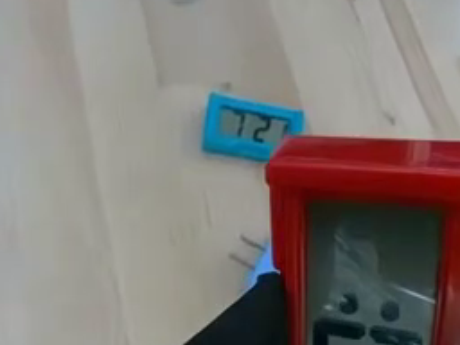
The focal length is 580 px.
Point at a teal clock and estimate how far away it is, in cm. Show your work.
Position in the image: (250, 124)
Opposite edges: (246, 158), (257, 103)
Apparent span = √((257 - 246)² + (158 - 103)²) = 56 px
Physical span ≈ 3.7 cm
Distance from the camera = focal length × physical span / apparent span = 580 × 3.7 / 56 = 38.3 cm
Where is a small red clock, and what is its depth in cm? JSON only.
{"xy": [378, 304], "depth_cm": 9.8}
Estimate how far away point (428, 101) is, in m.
0.446
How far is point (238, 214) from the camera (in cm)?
35.9
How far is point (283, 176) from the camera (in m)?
0.090
